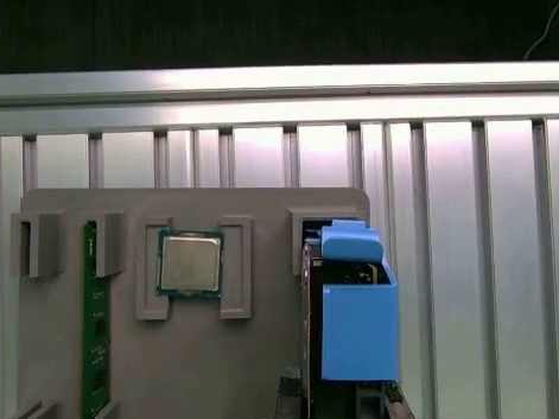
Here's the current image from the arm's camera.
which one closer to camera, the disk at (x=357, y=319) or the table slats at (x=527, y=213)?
The disk.

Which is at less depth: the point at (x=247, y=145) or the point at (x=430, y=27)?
The point at (x=247, y=145).

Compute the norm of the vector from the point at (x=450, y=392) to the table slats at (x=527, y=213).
Roughly 12.2 cm.

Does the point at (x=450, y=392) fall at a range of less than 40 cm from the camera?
Yes.

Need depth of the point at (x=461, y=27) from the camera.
Roughly 110.0 cm.

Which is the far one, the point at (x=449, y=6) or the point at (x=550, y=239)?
The point at (x=449, y=6).

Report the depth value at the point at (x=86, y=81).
Roughly 29.0 cm.

